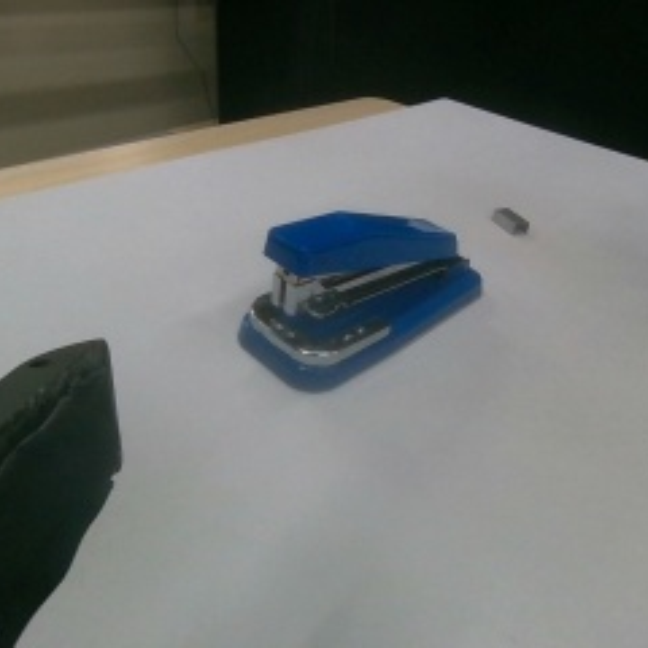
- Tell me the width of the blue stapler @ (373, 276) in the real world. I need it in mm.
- The true width of the blue stapler @ (373, 276) is 70 mm.
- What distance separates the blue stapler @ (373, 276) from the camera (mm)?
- In this image, the depth of the blue stapler @ (373, 276) is roughly 277 mm.
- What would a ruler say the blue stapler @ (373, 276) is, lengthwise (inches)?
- The overall length of the blue stapler @ (373, 276) works out to 4.3 in.
